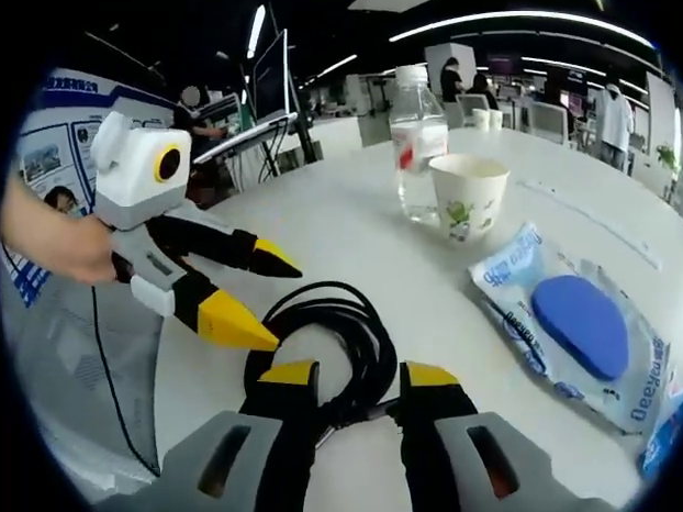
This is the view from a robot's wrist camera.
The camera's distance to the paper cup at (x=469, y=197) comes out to 0.159 m.
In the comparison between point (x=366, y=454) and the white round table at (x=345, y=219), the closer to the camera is point (x=366, y=454).
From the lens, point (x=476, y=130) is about 0.673 m away.
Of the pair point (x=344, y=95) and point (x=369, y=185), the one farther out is point (x=344, y=95).
